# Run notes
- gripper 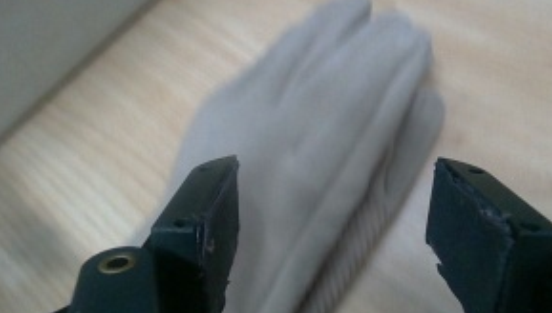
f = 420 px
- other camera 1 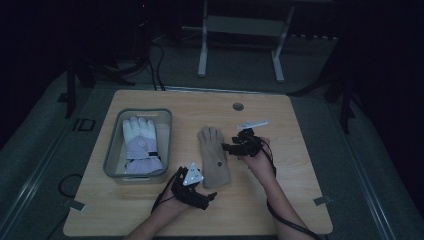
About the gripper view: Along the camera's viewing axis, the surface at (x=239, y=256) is 7.0 in out.
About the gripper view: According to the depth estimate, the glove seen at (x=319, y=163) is 7.3 in from the camera.
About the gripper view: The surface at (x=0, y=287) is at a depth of 7.7 in.
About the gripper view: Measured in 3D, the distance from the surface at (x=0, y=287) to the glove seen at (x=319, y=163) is 6.3 in.
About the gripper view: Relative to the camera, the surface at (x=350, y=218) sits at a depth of 7.0 in.
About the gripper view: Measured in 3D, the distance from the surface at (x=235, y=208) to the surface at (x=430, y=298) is 3.8 in.
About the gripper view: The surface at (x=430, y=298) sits 6.1 in from the camera.
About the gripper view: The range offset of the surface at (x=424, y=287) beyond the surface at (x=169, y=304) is 3.2 in.
